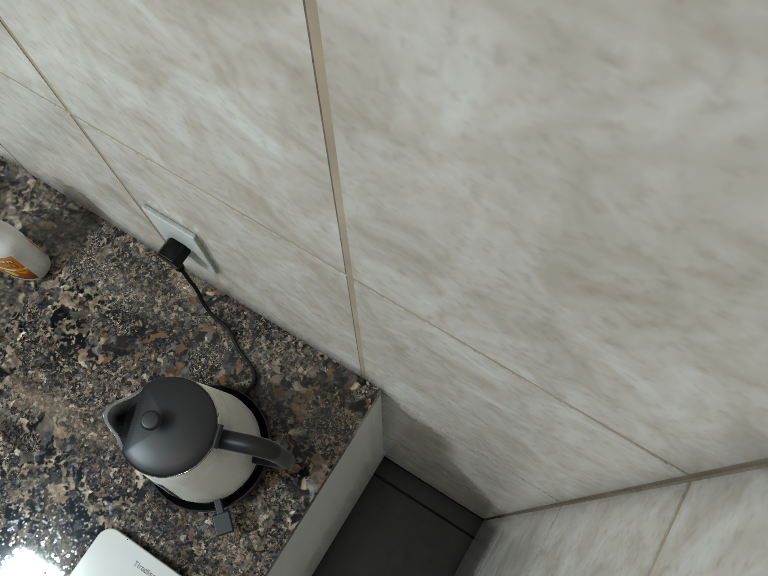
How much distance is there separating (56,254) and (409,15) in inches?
39.39

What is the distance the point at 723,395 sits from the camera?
1.380ft

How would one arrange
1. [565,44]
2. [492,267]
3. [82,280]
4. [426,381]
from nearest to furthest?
[565,44]
[492,267]
[426,381]
[82,280]

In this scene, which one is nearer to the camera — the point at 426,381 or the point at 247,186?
the point at 247,186

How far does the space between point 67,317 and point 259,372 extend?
0.321m

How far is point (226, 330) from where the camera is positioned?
1077 millimetres

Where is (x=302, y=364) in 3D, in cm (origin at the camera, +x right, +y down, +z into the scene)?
(-12.5, 11.8, 105.8)

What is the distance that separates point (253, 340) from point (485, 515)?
947 mm

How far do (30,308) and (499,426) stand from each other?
29.90 inches

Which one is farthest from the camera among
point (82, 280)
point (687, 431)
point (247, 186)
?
point (82, 280)

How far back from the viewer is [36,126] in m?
0.850

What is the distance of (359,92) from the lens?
0.359m

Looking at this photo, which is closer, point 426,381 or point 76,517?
point 426,381

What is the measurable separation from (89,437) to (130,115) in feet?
1.964

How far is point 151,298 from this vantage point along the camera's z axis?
1.096 m

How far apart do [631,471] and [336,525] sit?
112.0 centimetres

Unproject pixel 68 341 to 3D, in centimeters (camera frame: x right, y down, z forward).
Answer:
(-49.1, 8.3, 107.2)

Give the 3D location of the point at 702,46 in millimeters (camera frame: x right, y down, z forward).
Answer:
(101, -77, 219)

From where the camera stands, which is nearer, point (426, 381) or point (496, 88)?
point (496, 88)

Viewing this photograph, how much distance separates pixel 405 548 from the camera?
181.7 centimetres

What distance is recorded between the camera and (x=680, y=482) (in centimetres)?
60.8

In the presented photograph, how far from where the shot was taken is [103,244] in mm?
1129

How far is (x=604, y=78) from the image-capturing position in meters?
0.255
